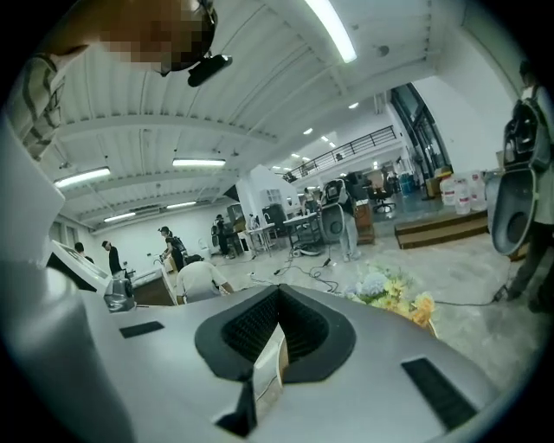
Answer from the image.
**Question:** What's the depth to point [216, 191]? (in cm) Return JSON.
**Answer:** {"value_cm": 473}

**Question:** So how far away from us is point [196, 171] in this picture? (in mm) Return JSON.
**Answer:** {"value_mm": 3138}

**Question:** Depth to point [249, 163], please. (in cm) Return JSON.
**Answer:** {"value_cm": 366}

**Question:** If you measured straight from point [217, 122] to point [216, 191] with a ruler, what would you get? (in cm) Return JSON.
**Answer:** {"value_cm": 326}

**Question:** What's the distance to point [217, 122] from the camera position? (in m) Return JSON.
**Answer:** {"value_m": 1.80}

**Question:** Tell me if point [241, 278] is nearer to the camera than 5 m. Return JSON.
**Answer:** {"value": true}

